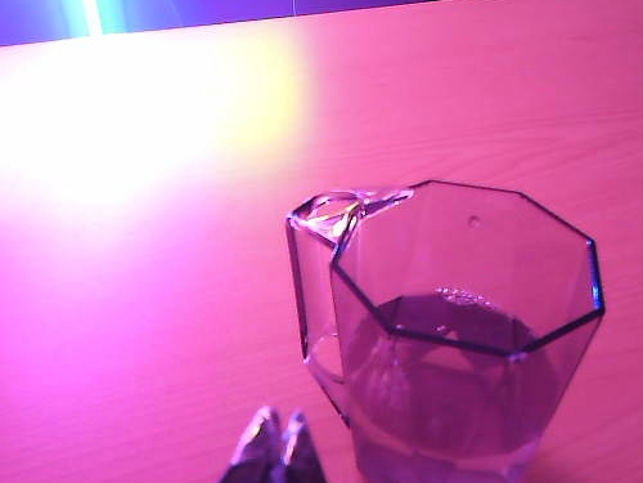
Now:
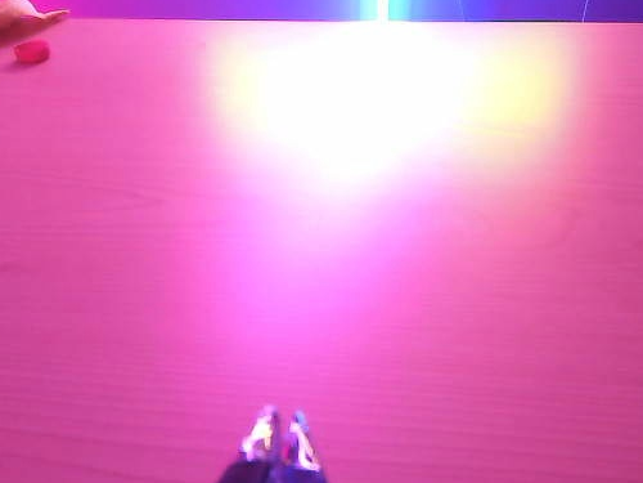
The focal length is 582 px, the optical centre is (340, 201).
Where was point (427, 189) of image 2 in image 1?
[89, 208]
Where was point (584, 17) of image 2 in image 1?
[295, 11]
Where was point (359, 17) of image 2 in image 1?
[70, 35]
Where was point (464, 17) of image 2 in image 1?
[182, 23]
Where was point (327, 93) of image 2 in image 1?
out of view
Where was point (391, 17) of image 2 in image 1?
[106, 30]
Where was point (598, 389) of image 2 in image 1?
[241, 357]
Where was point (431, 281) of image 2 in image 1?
[86, 301]
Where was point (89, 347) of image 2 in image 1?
out of view
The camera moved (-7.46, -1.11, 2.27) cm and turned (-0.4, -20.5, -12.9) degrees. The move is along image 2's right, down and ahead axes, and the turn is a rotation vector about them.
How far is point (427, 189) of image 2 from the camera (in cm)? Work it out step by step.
Match in image 1: (89, 208)
Lens distortion: small
Without the rotation = (89, 208) rotated by (0.4, 20.5, 12.9) degrees = (314, 174)
Parallax in x = 314 - 427 = -113 px
Pixels from centre = 314 - 340 = -26 px
Depth = (focal length * move right - pixels from centre * move ahead) / parallax = (582 * (-7.46) - (-26) * 2.27) / (-113) = (-4341.72 - (-59.02)) / (-113) = -4282.7 / (-113) = 37.9 cm
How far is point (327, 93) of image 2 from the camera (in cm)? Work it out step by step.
Match in image 1: out of view, so can't triangulate
Depth by eye ~ 51.4 cm
